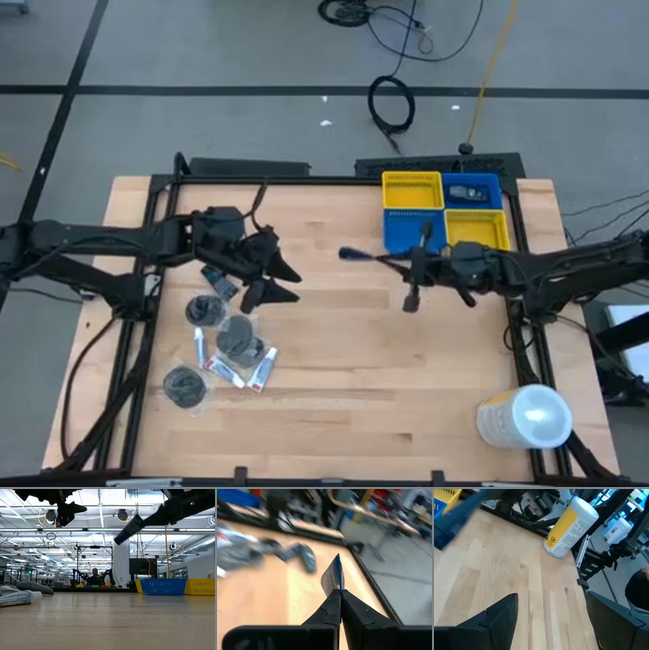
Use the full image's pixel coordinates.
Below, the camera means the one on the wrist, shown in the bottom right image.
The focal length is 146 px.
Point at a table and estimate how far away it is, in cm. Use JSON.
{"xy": [483, 578], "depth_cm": 36.7}
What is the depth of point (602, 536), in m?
4.015
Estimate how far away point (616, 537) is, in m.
3.668
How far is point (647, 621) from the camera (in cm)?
6.3
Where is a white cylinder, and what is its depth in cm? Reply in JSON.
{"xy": [568, 527], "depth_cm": 50.2}
